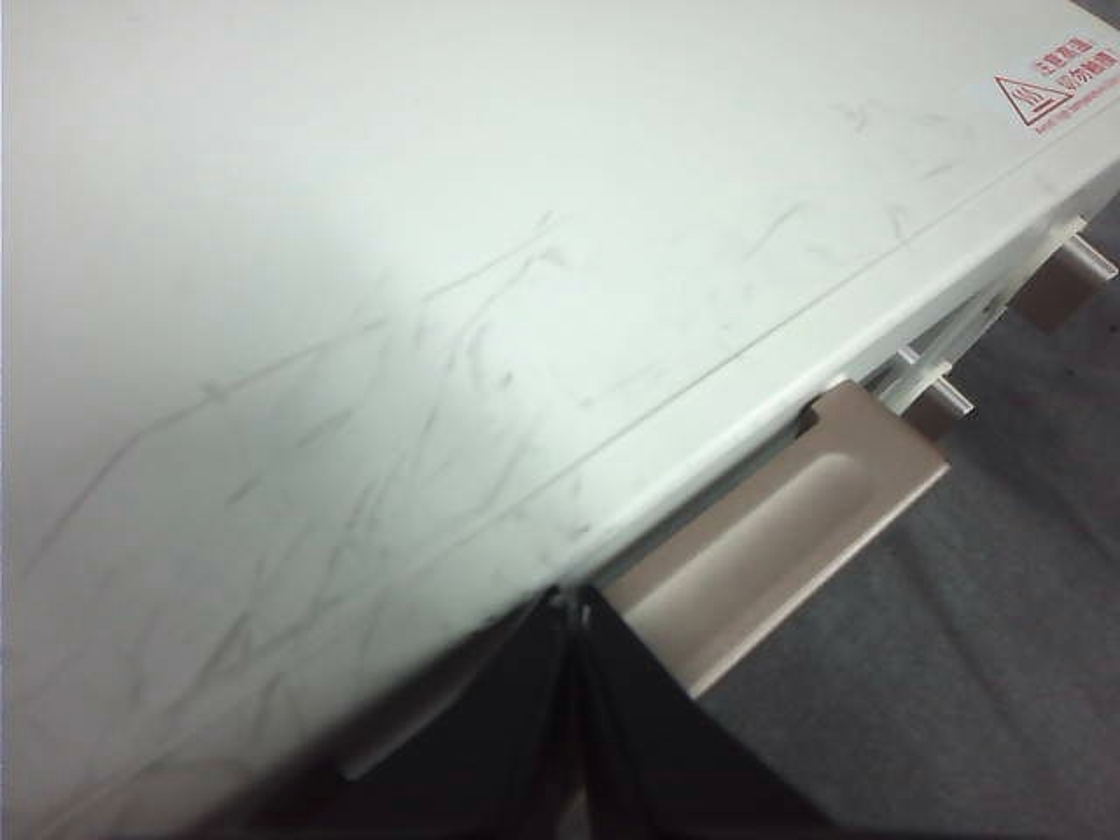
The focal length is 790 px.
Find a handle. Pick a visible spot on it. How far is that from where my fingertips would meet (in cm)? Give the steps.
Where the fingertips would meet: at (579, 612), depth: about 12.3 cm
Handle: at (702, 599), depth: about 13.6 cm
Ahead = object depth - fingertip depth = 13.6 - 12.3 = 1.3 cm
Right of the fingertips: about 2.1 cm
Down from the fingertips: about 0.1 cm
Total distance = sqrt(ahead^2 + right^2 + down^2) = sqrt(1.3^2 + 2.1^2 + 0.1^2) = 2.5 cm
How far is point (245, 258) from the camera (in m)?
0.14
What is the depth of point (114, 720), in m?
0.10
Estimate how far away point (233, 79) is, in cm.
16.8
